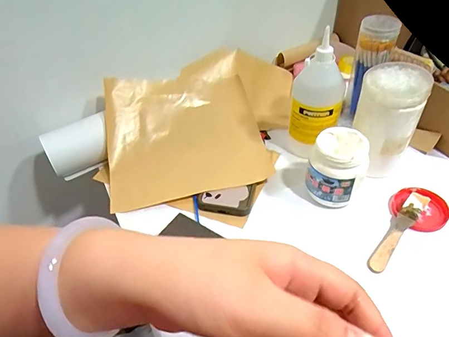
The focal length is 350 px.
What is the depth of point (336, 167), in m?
0.458
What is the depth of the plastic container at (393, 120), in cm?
51.5
